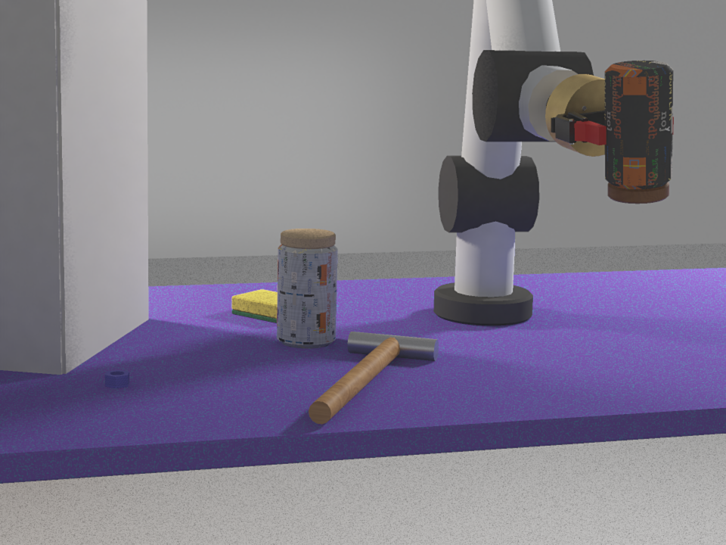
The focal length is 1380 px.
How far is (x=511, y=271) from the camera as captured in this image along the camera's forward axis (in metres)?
1.92

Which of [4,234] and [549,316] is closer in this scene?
[4,234]

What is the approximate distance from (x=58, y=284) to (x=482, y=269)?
60.7 cm

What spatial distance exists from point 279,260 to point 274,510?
170.2 centimetres

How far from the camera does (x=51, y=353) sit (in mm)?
1591

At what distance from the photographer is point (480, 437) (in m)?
1.45

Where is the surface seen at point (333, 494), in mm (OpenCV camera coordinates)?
(-75, 555, 3446)

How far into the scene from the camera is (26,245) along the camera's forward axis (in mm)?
1572

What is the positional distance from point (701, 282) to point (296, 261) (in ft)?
2.65

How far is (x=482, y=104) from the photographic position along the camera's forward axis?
63.15 inches

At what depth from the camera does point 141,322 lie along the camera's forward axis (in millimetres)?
1845

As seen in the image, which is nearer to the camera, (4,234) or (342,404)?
(342,404)

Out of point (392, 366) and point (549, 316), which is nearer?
point (392, 366)

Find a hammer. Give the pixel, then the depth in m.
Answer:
(369, 367), 1.575 m

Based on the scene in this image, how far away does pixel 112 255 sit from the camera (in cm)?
172.4

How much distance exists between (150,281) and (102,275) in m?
4.27

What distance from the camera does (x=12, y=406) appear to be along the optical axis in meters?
1.47

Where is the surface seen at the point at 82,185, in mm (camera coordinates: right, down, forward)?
(-328, -101, 1614)
